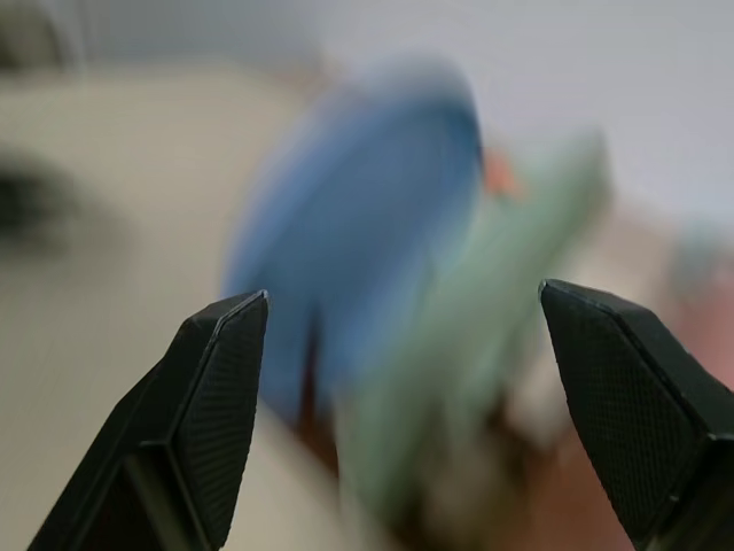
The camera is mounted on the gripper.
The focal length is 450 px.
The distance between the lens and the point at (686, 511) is 6.1cm.
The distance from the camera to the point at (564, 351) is 9.3cm.
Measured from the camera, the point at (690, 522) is 6.0cm away.
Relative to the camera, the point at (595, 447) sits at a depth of 8.1cm.
